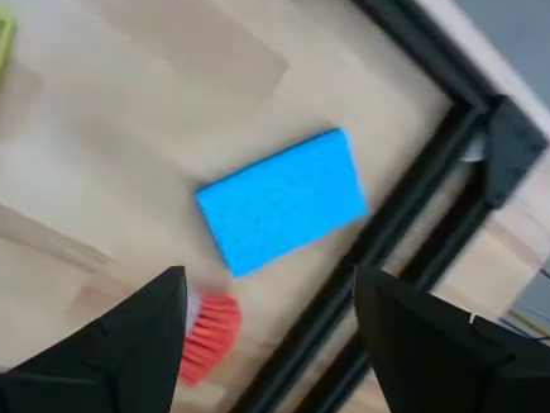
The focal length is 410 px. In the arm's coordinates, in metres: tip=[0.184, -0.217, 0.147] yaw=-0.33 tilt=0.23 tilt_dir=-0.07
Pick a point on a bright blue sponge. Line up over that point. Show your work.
Bright blue sponge: pixel (291, 196)
Spot straight below the gripper: (200, 172)
Offset right in the picture ≈ 0.057 m
Offset up in the picture ≈ -0.016 m
Picture right, in the arm's axes = (cos(yaw), sin(yaw)) = (cos(-0.33), sin(-0.33)) = (0.946, -0.324)
Picture up, in the arm's axes = (-sin(yaw), cos(yaw)) = (0.324, 0.946)
Move = offset right × picture right + offset up × picture up = 0.057 × (0.946, -0.324) + (-0.016) × (0.324, 0.946) = (0.049, -0.034) m
Goal = tip + move = (0.184, -0.217) + (0.049, -0.034) = (0.233, -0.251) m
Distance to move = √(0.049² + (-0.034)²) = 0.060 m
Lined up already (within 0.02 m)? 0.060 ≥ 0.02, so no
